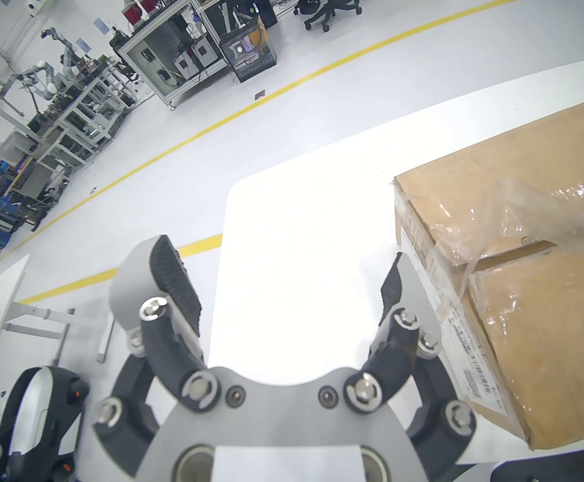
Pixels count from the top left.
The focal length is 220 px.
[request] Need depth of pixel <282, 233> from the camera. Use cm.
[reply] Its depth is about 47.8 centimetres.
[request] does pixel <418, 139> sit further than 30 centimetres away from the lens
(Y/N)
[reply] Y
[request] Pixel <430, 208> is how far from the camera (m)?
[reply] 0.204 metres.
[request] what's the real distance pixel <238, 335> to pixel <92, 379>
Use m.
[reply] approx 1.651 metres
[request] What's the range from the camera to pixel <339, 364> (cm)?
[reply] Maybe 32.3 centimetres.
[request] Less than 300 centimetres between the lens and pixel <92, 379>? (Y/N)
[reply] Y
